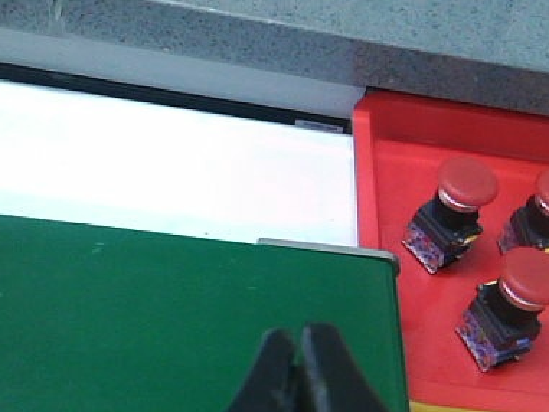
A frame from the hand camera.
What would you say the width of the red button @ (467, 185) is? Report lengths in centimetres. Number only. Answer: 3.5
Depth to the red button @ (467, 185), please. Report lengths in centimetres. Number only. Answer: 42.8
